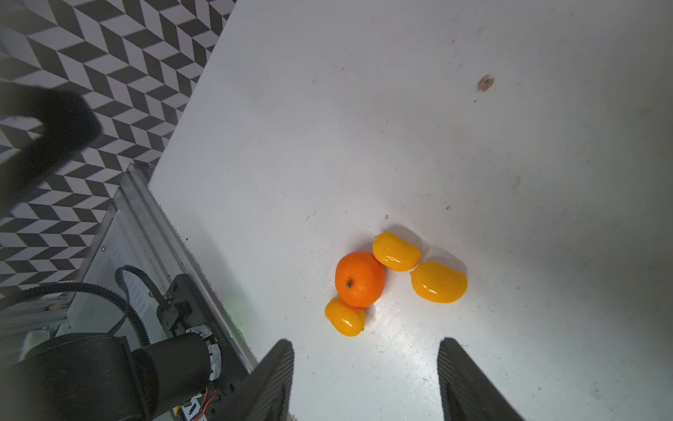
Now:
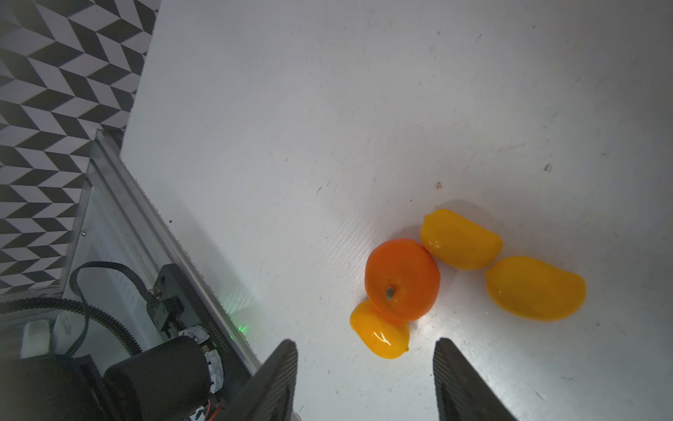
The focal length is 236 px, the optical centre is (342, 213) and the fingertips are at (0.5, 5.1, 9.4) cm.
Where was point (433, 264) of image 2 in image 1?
[380, 268]
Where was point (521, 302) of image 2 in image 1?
[432, 292]
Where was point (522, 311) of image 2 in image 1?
[433, 298]
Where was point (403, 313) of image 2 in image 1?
[360, 302]
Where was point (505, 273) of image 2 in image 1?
[423, 273]
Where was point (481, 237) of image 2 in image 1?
[409, 250]
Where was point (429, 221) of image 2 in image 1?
[378, 240]
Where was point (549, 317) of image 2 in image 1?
[448, 301]
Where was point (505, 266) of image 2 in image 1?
[423, 269]
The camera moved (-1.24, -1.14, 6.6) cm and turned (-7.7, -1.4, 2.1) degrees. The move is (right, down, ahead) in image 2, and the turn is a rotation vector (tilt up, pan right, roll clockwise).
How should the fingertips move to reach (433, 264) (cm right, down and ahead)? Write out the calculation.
In image 1: (380, 268)
Lens distortion: small
With the camera's turn undone = (380, 268) rotated by (7.7, 1.4, -2.1) degrees = (386, 234)
Shift in x = 386 - 433 = -47 px
Pixels from centre = 386 - 342 = 44 px
Depth = (focal length * move right - pixels from centre * move ahead) / shift = (236 * (-1.24) - 44 * 6.6) / (-47) = (-292.64 - 290.4) / (-47) = -583.04 / (-47) = 12.4 cm
Right of the camera: about 4.7 cm
Down from the camera: about 2.4 cm
Offset = (right, down, depth) - fingertips = (4.7, 2.4, 12.4) - (0.5, 5.1, 9.4) = (4.2, -2.7, 3.0) cm
Between the fingers? no
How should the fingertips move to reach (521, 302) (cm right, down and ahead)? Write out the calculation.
In image 1: (432, 292)
Lens distortion: small
With the camera's turn undone = (432, 292) rotated by (7.7, 1.4, -2.1) degrees = (438, 255)
Shift in x = 438 - 521 = -83 px
Pixels from centre = 438 - 342 = 96 px
Depth = (focal length * move right - pixels from centre * move ahead) / shift = (236 * (-1.24) - 96 * 6.6) / (-83) = (-292.64 - 633.6) / (-83) = -926.24 / (-83) = 11.2 cm
Right of the camera: about 8.5 cm
Down from the camera: about 3.9 cm
Offset = (right, down, depth) - fingertips = (8.5, 3.9, 11.2) - (0.5, 5.1, 9.4) = (8.0, -1.2, 1.8) cm
Between the fingers? no
